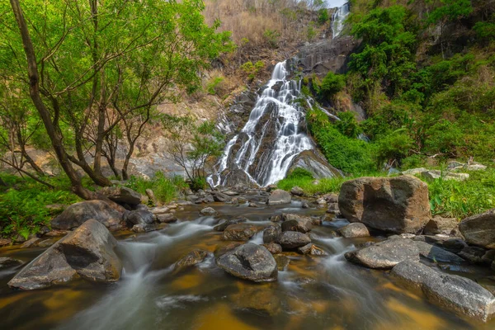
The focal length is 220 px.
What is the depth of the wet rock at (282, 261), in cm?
348.8
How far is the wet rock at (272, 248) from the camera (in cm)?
392.0
